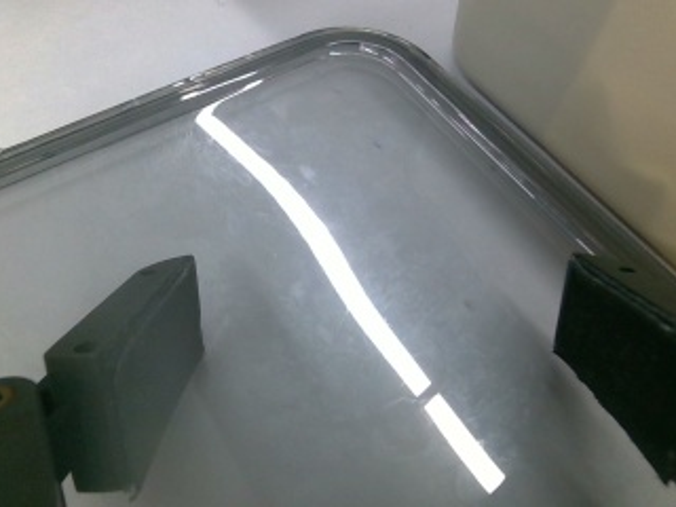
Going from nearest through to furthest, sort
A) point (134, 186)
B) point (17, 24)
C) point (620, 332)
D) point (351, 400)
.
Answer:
1. point (620, 332)
2. point (351, 400)
3. point (134, 186)
4. point (17, 24)

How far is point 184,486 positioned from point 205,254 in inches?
2.08

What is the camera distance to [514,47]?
12.3 cm

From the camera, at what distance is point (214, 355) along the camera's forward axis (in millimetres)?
104

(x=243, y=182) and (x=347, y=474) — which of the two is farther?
(x=243, y=182)

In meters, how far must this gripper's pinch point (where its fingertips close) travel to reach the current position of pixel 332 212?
0.02

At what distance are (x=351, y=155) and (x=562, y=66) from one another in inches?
2.28

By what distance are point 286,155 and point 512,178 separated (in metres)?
0.06

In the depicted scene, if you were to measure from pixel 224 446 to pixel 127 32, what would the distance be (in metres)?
0.14

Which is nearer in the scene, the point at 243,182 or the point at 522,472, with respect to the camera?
the point at 522,472

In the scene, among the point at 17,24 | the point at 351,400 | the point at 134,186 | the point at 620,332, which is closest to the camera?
the point at 620,332

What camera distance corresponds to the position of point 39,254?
115 millimetres

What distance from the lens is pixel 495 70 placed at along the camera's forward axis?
134 millimetres

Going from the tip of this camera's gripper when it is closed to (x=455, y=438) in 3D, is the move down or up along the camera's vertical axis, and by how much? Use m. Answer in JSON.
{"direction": "down", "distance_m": 0.033}

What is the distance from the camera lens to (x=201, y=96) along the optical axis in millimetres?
142

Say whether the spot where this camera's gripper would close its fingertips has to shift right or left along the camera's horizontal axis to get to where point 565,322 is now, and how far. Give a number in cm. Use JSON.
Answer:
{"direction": "right", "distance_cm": 3.5}

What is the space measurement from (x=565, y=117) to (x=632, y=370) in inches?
2.88

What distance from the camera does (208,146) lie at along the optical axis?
0.13m

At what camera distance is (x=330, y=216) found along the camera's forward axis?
0.12m

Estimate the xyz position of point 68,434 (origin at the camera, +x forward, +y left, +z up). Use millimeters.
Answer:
(56, 33, -22)

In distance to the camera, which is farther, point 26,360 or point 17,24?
point 17,24

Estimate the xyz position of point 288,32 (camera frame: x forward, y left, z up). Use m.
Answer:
(0.160, 0.017, 0.077)

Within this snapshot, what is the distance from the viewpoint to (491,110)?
13.9 cm

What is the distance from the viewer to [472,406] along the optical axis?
0.10 meters

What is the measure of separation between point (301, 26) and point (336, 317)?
110mm

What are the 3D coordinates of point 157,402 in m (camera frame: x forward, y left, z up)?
(0.067, 0.027, -0.022)

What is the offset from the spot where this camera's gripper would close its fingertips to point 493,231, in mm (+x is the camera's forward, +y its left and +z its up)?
(9, -32, 12)
